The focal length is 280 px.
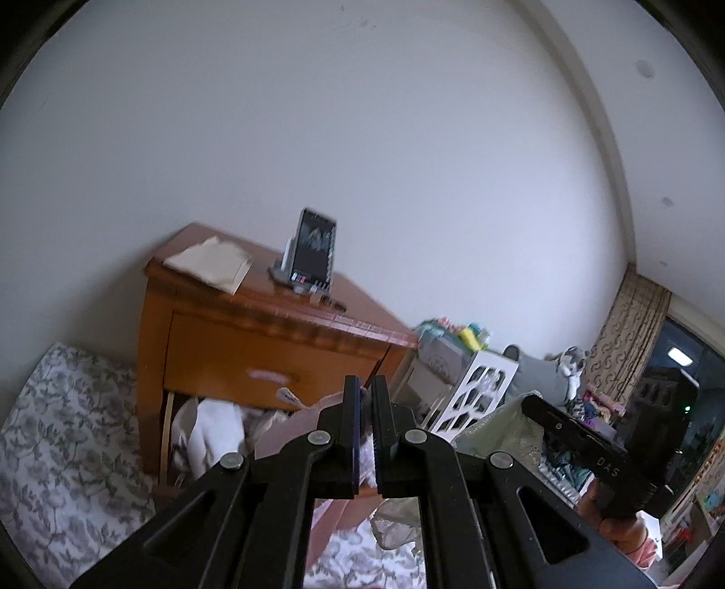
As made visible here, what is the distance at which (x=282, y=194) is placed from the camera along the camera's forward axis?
67.1 centimetres

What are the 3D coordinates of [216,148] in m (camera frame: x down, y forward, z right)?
(-0.411, 0.542, -0.363)

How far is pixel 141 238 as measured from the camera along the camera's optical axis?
1.775 feet

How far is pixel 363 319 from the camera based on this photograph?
18.51 inches

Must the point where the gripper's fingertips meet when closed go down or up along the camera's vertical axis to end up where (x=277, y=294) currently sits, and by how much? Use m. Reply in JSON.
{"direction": "up", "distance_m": 0.059}

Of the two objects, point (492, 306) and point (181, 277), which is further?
point (492, 306)

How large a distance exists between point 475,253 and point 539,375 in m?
0.98

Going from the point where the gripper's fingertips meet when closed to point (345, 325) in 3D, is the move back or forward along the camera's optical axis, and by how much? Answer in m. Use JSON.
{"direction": "forward", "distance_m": 0.303}

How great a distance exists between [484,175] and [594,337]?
2937 millimetres

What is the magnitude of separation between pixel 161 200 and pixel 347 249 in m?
0.56

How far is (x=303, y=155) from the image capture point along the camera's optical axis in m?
0.65

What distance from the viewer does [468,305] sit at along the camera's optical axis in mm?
1137

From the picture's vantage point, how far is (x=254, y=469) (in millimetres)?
69

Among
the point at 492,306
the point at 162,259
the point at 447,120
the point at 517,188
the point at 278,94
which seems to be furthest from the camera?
the point at 492,306

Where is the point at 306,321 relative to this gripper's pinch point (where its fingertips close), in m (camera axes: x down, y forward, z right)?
(-0.021, 0.268, -0.079)

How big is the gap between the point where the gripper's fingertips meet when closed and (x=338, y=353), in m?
0.36

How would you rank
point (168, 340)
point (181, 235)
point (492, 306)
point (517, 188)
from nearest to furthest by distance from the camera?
point (168, 340) < point (181, 235) < point (517, 188) < point (492, 306)

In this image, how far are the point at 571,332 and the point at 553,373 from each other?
0.61 metres

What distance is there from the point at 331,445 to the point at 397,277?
0.88 metres

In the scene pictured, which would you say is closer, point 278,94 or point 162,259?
point 162,259

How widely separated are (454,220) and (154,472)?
1.17 m

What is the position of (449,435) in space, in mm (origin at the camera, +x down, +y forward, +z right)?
(505, 1010, 360)

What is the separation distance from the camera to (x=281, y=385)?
1.526 feet

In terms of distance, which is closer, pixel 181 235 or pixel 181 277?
pixel 181 277

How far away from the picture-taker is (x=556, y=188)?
1.13 metres

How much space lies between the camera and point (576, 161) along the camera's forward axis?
1.14 meters

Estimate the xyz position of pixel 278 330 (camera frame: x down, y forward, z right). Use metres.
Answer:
(0.029, 0.416, -0.127)
